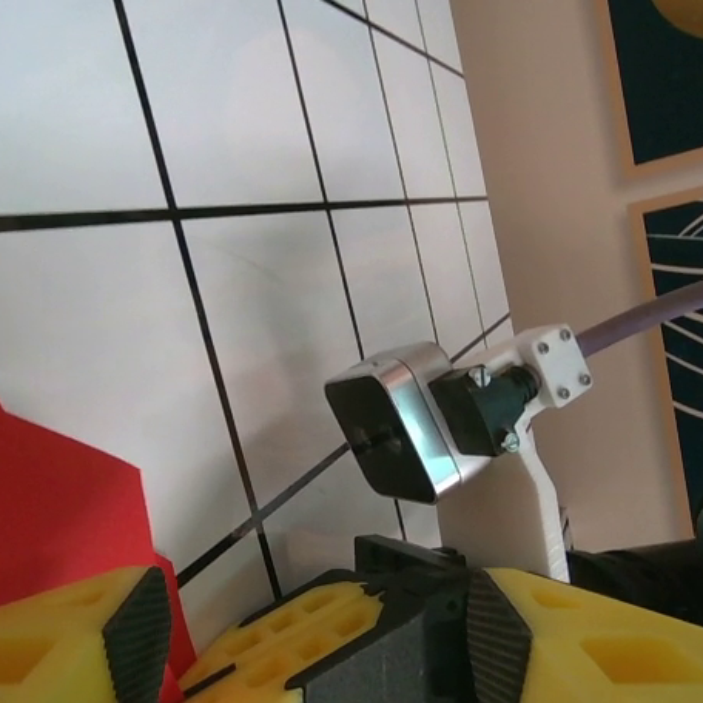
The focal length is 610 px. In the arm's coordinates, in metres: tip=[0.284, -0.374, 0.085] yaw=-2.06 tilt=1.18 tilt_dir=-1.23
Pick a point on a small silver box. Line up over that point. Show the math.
Small silver box: pixel (406, 429)
Where the gripper would land: (35, 583)
Error right in the picture: about 0.059 m
Error up in the picture: about 0.037 m
Picture right, in the arm's axes = (cos(yaw), sin(yaw)) = (cos(-2.06), sin(-2.06)) = (-0.470, -0.883)
Picture up, in the arm's axes = (-sin(yaw), cos(yaw)) = (0.883, -0.470)
Move = error right * picture right + error up * picture up = 0.059 * (-0.470, -0.883) + 0.037 * (0.883, -0.470) = (0.005, -0.069) m
Target = tip + move = (0.284, -0.374) + (0.005, -0.069) = (0.289, -0.443) m
Distance to move = sqrt(0.005^2 + (-0.069)^2) = 0.069 m
Already lined up (within 0.02 m)? 0.069 >= 0.02, so no
